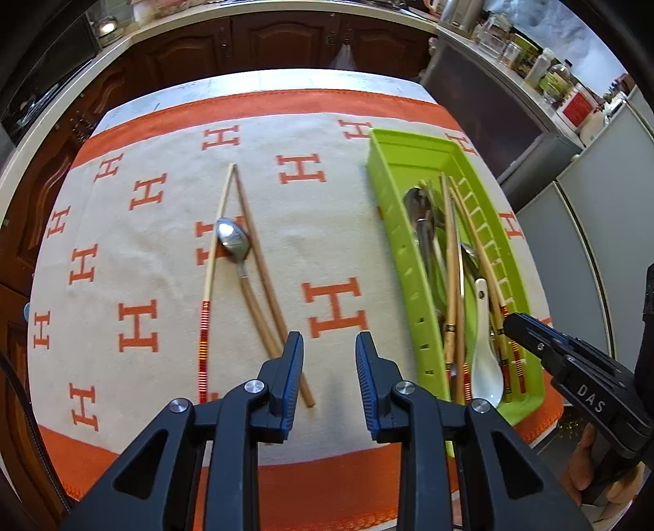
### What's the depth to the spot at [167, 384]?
Roughly 16 cm

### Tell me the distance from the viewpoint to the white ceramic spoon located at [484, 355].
Roughly 19 cm

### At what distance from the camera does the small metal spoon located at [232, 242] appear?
Roughly 20 cm

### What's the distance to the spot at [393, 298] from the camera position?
Roughly 21 cm

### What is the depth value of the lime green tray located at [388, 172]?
Roughly 20 cm

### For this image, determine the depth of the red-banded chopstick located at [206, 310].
Roughly 18 cm

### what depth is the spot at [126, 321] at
Roughly 17 cm

